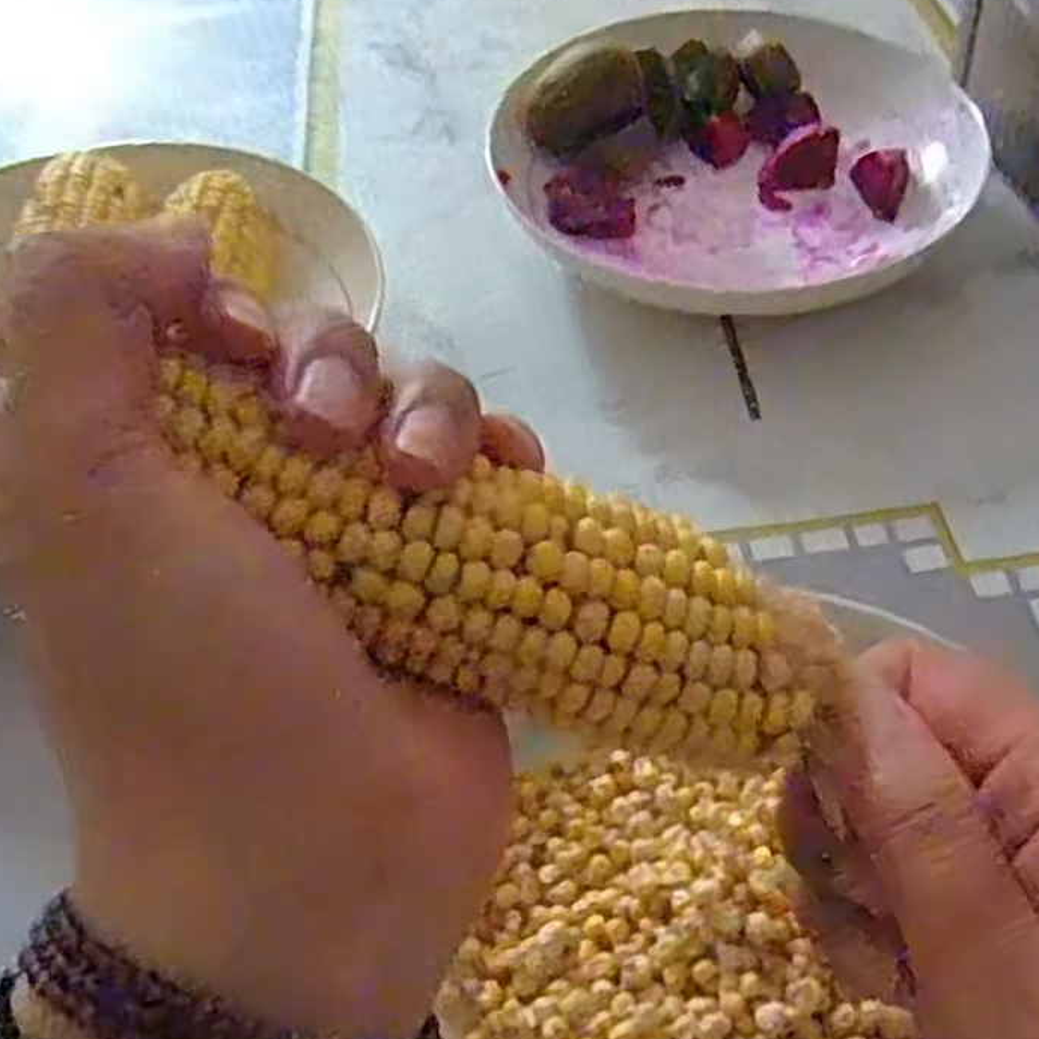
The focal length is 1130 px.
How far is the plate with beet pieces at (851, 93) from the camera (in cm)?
49.5
